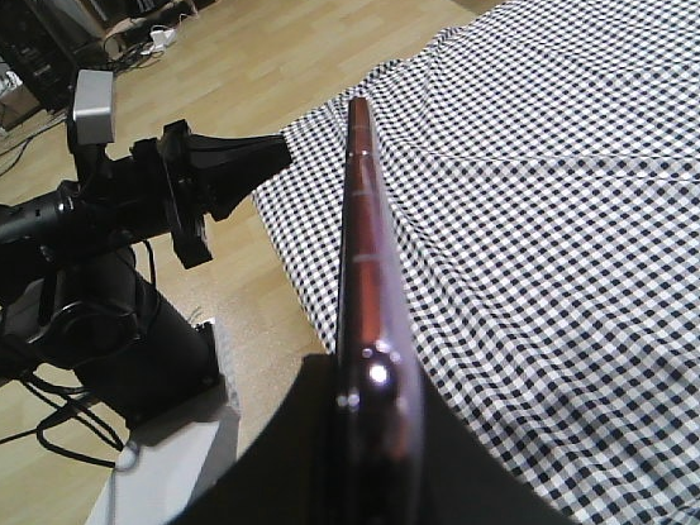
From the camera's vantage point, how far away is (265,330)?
1.695m

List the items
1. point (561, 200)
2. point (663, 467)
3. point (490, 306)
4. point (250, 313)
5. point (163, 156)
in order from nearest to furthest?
point (163, 156) → point (663, 467) → point (490, 306) → point (561, 200) → point (250, 313)

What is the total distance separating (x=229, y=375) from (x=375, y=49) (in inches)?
86.28

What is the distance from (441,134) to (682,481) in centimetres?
70.9

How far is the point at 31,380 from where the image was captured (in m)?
0.522

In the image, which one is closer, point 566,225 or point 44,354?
point 44,354

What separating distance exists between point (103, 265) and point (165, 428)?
0.174 metres

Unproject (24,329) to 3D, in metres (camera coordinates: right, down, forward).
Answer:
(-0.246, 0.051, 0.482)

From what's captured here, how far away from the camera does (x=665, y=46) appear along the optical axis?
42.59 inches

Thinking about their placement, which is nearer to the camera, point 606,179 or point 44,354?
point 44,354

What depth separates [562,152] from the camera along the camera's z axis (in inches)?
39.23

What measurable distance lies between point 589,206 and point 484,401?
0.345 meters

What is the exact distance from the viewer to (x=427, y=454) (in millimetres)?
81

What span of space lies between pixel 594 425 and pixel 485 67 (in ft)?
2.607

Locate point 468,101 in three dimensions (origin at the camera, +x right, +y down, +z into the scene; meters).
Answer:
(0.228, -0.307, 1.182)

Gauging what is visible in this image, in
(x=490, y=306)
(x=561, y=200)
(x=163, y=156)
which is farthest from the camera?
(x=561, y=200)

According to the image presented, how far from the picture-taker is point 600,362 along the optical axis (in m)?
0.738

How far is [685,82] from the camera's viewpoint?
100.2 cm

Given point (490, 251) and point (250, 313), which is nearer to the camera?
point (490, 251)

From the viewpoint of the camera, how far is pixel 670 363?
70.5 centimetres

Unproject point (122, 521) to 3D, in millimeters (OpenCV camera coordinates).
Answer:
(-198, 226, 559)

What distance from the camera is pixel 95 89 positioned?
0.415m

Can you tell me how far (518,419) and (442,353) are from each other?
0.456ft
